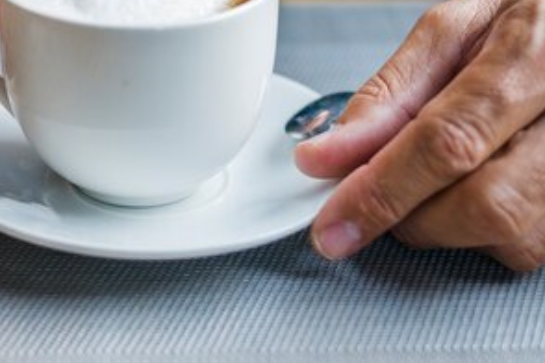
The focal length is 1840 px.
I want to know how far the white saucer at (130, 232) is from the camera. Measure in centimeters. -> 63.3
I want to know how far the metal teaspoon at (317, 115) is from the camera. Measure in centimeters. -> 71.3
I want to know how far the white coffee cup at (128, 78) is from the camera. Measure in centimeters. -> 61.6
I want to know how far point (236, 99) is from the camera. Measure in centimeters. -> 63.9
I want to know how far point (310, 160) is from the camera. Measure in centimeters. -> 64.6
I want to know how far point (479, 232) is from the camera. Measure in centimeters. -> 61.8
